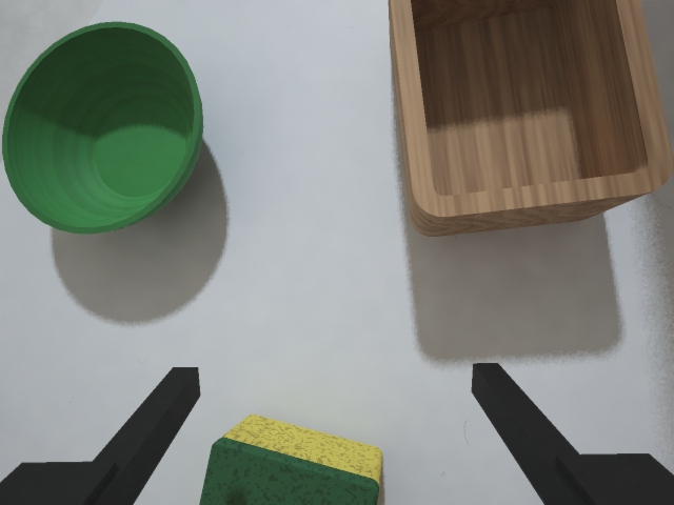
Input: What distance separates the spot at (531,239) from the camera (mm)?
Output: around 174 millimetres
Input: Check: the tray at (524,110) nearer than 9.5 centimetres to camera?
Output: no
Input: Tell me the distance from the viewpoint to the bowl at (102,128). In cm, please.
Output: around 21.2 centimetres
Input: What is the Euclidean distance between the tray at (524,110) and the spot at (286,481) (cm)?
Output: around 18.7 centimetres
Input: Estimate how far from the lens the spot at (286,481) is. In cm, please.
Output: around 14.2 centimetres
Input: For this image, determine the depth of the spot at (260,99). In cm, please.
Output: around 20.3 centimetres
